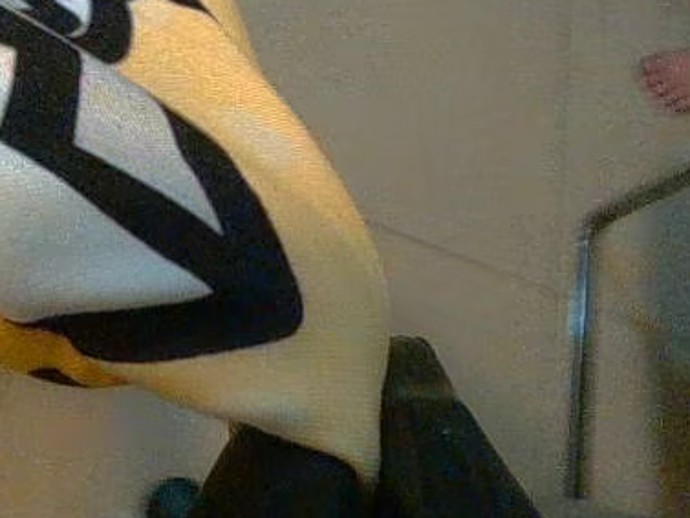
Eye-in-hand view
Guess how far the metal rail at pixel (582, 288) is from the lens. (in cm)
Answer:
90.0 cm
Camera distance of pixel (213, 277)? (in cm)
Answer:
6.1 cm
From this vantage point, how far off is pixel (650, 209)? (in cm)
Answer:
98.7 cm
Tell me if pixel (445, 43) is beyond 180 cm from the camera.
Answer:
Nope
